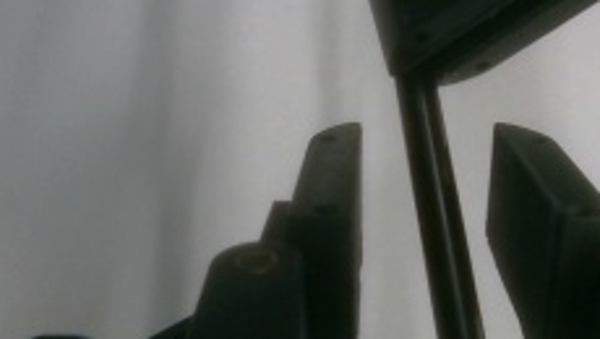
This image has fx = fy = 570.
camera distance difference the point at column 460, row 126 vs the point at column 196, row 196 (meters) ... 0.06
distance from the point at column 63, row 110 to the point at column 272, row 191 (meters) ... 0.05
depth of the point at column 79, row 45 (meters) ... 0.13
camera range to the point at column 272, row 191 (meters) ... 0.15
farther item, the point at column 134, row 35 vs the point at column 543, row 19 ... point at column 134, row 35
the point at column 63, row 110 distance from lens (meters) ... 0.13
